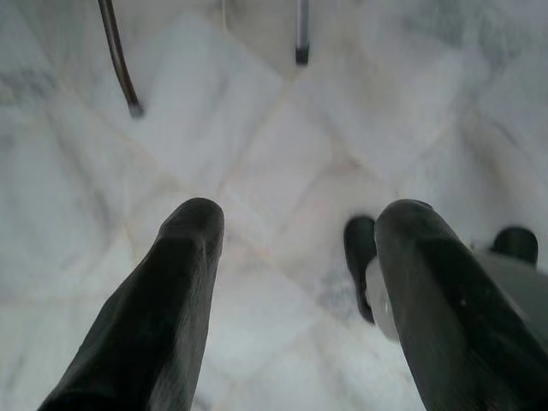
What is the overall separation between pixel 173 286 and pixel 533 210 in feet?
2.287

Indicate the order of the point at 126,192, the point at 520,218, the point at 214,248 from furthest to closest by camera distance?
the point at 126,192
the point at 520,218
the point at 214,248

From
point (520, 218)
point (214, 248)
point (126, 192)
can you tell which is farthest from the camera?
point (126, 192)

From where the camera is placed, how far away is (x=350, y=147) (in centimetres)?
62.0

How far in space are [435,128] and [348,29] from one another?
0.236 metres

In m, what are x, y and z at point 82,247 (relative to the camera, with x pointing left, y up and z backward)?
(0.386, -0.080, -0.686)

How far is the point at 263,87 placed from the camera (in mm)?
636

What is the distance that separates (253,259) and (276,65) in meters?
0.361

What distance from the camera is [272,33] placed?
63.2 cm

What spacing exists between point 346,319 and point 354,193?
0.228m

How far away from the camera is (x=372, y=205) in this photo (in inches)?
24.24

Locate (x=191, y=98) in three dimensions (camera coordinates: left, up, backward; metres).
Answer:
(0.160, 0.207, -0.652)

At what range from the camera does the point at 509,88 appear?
591mm

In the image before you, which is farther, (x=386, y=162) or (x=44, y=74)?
(x=44, y=74)

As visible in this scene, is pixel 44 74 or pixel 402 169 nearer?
pixel 402 169

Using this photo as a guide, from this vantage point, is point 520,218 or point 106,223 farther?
point 106,223

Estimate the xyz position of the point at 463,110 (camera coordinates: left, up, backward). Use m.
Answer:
(-0.329, 0.168, -0.600)

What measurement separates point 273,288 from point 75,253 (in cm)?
40.6

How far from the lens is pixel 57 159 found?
0.691m

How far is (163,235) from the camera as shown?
81mm

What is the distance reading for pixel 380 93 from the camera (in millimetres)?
614

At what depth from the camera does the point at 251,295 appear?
64.3 cm

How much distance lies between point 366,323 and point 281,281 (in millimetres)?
170
